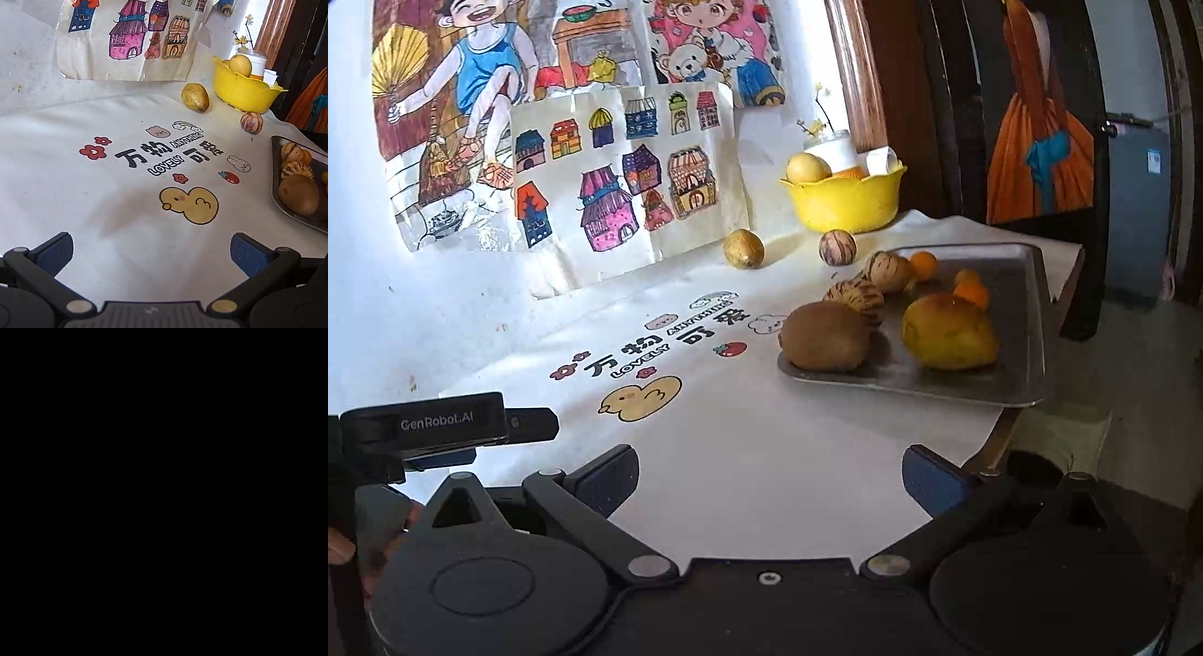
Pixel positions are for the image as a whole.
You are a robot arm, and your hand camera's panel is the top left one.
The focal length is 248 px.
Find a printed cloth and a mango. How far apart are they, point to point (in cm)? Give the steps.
Printed cloth: pixel (49, 177), depth ≈ 22.7 cm
Mango: pixel (195, 98), depth ≈ 46.7 cm
Gap in the image plane ≈ 24.1 cm
Depth gap = 46.7 - 22.7 = 24.0 cm
Distance = sqrt(gap in the image plane^2 + depth gap^2) = sqrt(24.1^2 + 24.0^2) = 34.0 cm
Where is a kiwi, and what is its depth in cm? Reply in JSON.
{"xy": [299, 194], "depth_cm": 26.5}
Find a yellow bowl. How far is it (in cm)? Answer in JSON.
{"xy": [244, 94], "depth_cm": 54.1}
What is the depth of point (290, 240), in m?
0.244
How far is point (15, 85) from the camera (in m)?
0.281
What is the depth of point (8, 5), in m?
0.205
